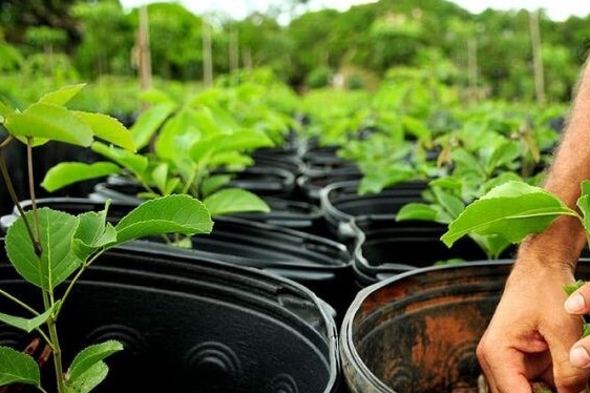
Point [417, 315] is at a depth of 0.666m.
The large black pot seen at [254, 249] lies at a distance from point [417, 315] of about 0.299m.
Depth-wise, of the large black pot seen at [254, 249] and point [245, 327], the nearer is point [245, 327].
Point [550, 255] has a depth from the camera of 0.623m.
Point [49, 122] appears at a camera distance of 0.457m.
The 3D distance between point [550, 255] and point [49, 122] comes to 0.335m.
